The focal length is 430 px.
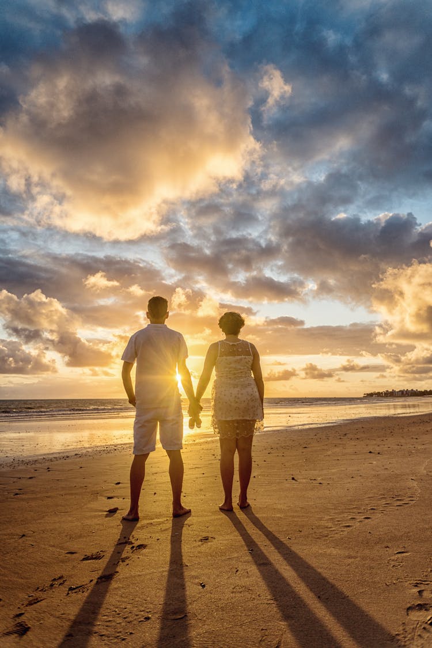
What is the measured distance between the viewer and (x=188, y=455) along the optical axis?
9680 mm

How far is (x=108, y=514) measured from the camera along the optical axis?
191 inches

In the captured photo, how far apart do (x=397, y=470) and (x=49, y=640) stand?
570cm

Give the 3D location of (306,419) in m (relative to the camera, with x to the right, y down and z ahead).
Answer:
(4.94, 5.24, 23.80)

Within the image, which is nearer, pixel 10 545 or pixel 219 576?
pixel 219 576

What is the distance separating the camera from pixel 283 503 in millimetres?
5023

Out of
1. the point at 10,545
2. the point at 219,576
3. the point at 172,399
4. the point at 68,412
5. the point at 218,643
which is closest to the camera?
the point at 218,643

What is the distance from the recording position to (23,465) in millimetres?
8758

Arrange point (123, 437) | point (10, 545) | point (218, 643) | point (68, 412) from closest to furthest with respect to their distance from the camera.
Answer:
point (218, 643) < point (10, 545) < point (123, 437) < point (68, 412)

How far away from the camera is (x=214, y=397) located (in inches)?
204

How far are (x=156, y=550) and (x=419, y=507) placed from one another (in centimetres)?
272

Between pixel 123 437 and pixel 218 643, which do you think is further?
pixel 123 437

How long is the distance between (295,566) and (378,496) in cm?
231

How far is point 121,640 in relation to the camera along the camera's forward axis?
2.29 meters

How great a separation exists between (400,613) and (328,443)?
30.3ft

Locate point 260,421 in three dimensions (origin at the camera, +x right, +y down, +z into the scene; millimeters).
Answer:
(527, 1164, 5191)

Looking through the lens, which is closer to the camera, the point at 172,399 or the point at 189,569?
the point at 189,569

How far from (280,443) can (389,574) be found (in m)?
9.20

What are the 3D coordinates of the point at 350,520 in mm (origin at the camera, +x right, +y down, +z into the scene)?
(1286, 1883, 4148)

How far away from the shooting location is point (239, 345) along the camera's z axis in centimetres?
518

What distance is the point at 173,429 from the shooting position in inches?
189

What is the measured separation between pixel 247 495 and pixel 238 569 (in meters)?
2.43

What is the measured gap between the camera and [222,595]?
2.74 metres
